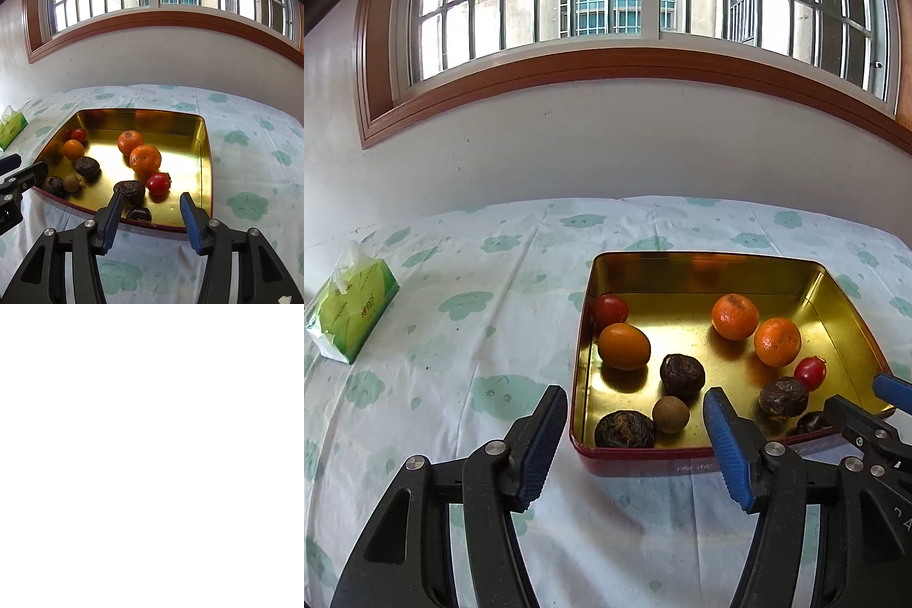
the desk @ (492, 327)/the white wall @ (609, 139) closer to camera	The desk.
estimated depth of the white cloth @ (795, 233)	380 mm.
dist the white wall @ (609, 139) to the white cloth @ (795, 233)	393 mm.
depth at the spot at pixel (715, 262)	265 mm.
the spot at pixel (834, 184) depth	488 mm.
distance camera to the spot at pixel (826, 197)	514 mm.
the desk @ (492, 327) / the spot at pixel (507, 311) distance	24 mm.
